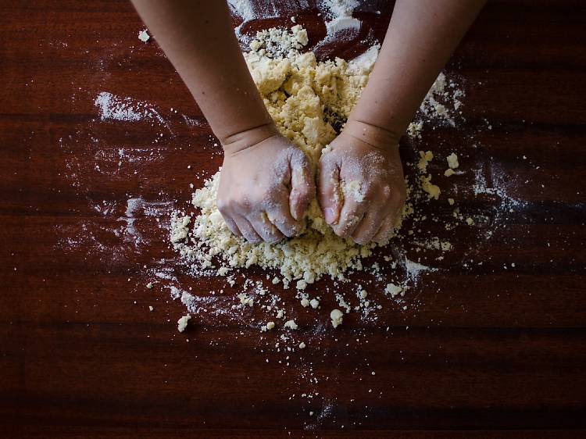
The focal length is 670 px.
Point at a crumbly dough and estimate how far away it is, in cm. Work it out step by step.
Pixel: (309, 131)
Opposite edges: (258, 265), (335, 58)
Size in the image = sqrt((335 - 258)^2 + (265 - 58)^2) = 221 px
Physical size: about 21.0 cm
Depth = focal length * physical size / size in the image = 670 * 21.0 / 221 = 63.7 cm
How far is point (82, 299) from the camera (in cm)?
63.8
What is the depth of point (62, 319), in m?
0.64
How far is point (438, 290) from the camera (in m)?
0.64
